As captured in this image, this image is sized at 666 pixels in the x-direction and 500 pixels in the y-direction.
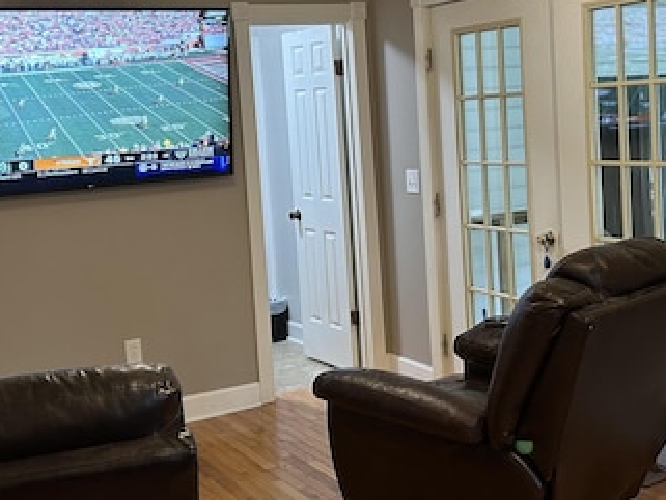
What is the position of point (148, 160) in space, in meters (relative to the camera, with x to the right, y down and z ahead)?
(-0.87, -0.42, 4.63)

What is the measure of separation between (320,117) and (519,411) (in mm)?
3058

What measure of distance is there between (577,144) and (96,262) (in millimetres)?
2265

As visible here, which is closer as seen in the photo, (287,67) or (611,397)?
(611,397)

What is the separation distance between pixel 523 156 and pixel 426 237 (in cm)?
85

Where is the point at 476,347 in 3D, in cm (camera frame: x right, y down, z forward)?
(49, 33, 336)

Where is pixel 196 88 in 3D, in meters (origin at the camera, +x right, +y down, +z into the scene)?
(-0.65, -0.77, 4.67)

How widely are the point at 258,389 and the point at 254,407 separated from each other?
0.10 meters

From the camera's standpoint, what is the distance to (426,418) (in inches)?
118

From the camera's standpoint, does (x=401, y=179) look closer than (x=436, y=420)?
No

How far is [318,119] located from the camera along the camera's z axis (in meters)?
5.60

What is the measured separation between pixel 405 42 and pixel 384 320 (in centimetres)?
153

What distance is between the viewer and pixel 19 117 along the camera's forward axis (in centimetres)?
429

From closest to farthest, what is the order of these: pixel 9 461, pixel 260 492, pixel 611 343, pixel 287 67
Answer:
pixel 9 461 < pixel 611 343 < pixel 260 492 < pixel 287 67

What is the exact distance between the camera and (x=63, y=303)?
181 inches

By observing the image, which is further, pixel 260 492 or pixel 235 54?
pixel 235 54

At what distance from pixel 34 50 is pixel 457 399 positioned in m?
2.50

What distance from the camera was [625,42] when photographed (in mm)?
3747

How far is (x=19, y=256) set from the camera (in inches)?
176

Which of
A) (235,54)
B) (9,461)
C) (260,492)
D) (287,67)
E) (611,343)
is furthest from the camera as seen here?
(287,67)

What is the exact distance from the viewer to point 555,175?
13.7 feet

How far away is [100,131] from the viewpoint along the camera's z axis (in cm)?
449

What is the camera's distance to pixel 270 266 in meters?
6.76
